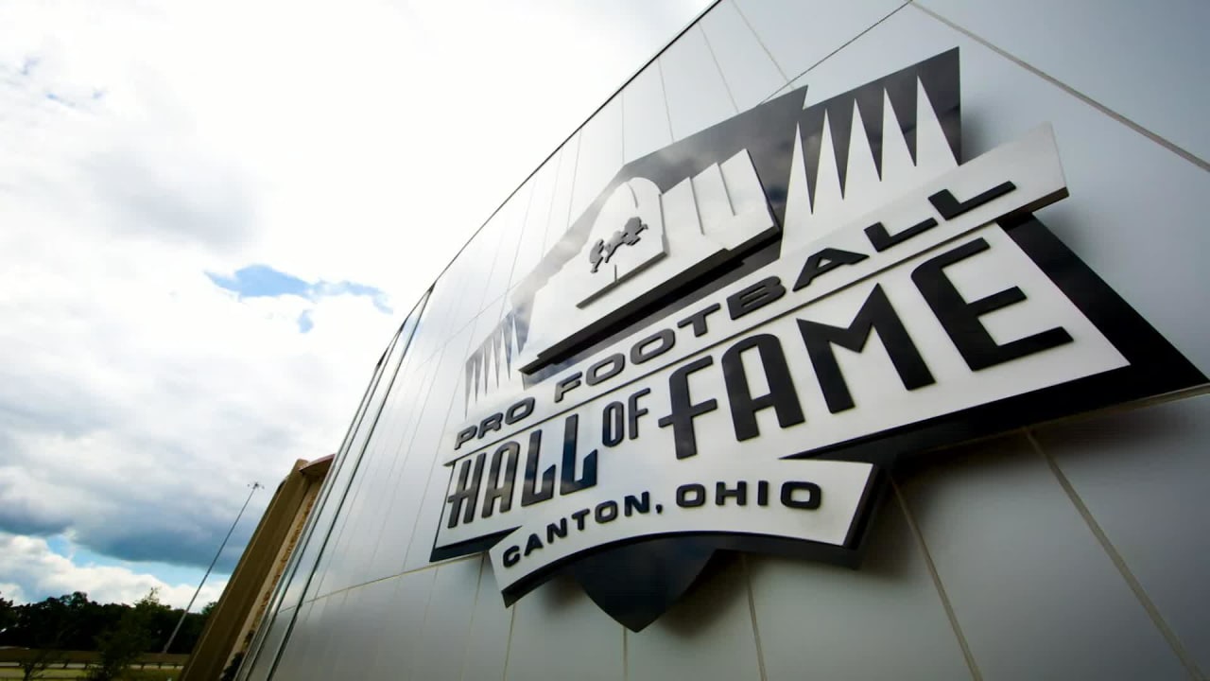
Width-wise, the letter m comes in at 0.42 m.
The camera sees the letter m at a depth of 1.75 m.
